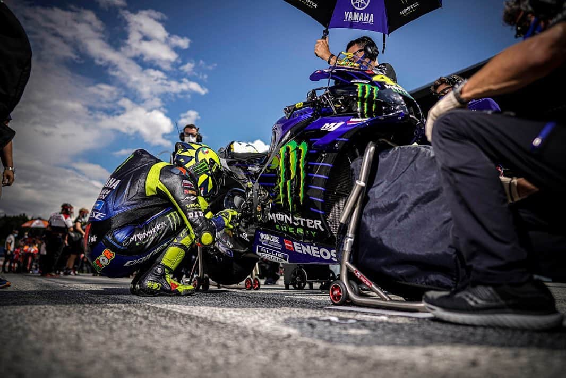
<question>Along whichever side is longest, how long is the blue tire warmer cover?</question>
<answer>0.57 metres</answer>
<question>What distance separates the blue tire warmer cover from the camera?</question>
<answer>1.51 metres</answer>
<question>Depth reading at the yamaha m1 motorcycle?</question>
<answer>1.97 metres</answer>
